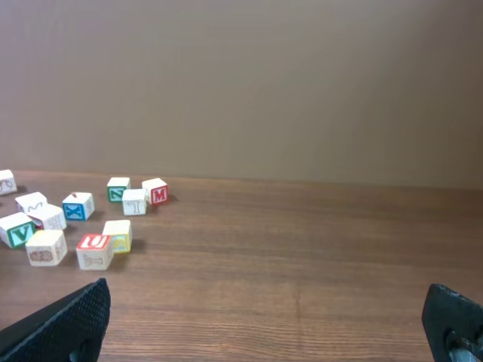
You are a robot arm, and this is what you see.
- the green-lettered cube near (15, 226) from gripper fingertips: 43.1 centimeters
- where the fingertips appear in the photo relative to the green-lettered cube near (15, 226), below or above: below
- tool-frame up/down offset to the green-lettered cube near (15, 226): down: 14.5 centimeters
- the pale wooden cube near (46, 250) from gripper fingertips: 37.5 centimeters
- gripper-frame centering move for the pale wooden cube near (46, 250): left: 25.3 centimeters, down: 15.6 centimeters
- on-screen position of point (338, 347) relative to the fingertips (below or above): below
